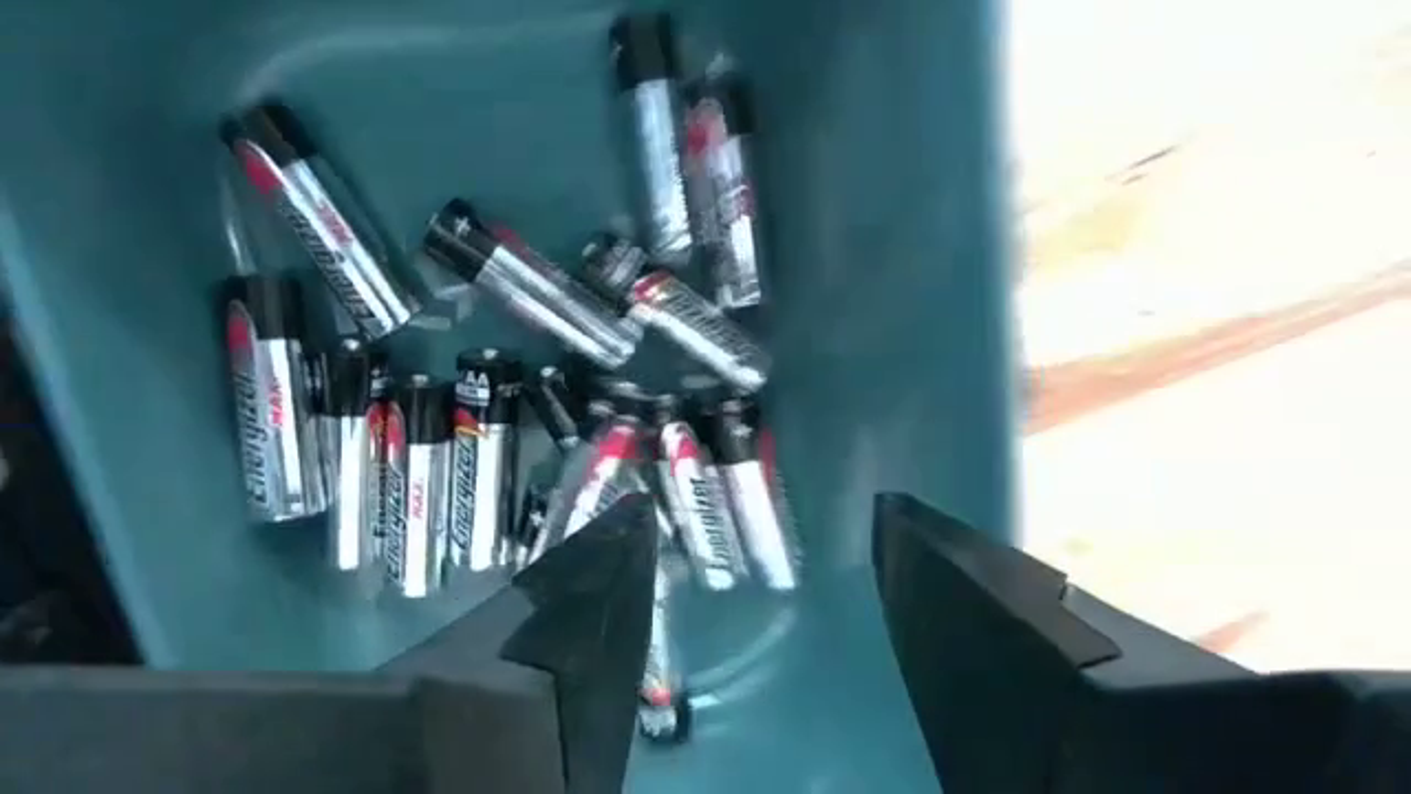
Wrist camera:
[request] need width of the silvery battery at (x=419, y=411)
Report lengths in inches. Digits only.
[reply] 0.5
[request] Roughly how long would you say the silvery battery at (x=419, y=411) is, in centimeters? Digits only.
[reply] 5.2
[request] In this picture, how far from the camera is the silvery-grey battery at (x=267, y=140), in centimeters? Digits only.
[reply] 13.7
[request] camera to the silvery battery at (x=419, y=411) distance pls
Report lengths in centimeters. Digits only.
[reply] 15.5
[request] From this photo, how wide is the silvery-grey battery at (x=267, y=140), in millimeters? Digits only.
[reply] 13
